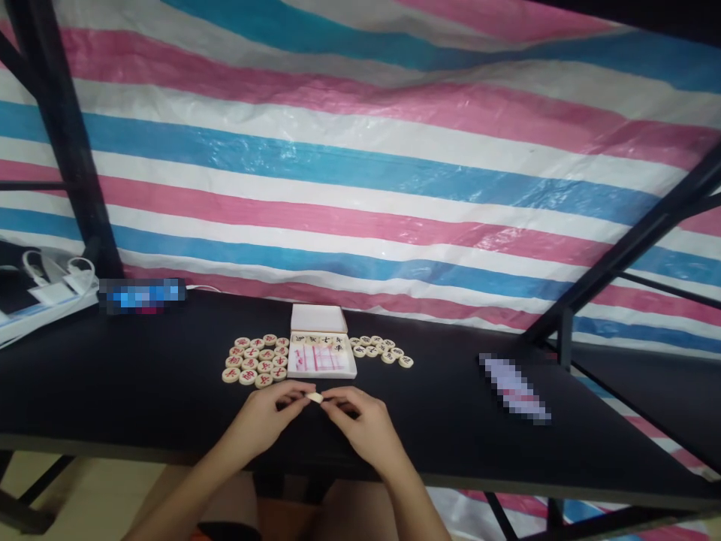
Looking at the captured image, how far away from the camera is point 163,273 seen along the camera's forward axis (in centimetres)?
52.7

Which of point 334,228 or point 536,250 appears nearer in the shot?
point 334,228

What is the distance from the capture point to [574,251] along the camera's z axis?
58.8cm

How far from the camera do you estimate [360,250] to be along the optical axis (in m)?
0.532

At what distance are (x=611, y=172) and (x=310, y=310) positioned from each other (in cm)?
68.2

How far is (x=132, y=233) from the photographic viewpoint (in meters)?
0.467

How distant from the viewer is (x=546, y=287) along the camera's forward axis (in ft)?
2.133

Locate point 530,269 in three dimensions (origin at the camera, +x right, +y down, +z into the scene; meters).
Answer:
(0.374, -0.003, 0.594)

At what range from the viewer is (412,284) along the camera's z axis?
60.8 centimetres

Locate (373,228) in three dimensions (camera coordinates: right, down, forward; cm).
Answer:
(2.5, -11.4, 50.2)

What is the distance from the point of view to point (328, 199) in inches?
17.57

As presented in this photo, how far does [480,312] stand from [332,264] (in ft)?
1.521

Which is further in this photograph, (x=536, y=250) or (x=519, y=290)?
(x=519, y=290)

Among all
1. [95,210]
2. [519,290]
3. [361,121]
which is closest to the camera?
[361,121]

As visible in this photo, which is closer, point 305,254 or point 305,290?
point 305,254

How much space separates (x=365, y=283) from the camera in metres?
0.592

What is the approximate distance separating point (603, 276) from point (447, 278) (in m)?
0.361

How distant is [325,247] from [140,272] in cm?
46.6

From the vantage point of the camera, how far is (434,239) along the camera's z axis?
21.54 inches

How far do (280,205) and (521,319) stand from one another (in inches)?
29.58

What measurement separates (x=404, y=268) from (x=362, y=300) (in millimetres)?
152

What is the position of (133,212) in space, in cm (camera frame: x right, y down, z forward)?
(-47.3, -16.0, 43.9)

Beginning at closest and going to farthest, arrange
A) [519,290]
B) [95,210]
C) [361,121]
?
[361,121] → [95,210] → [519,290]
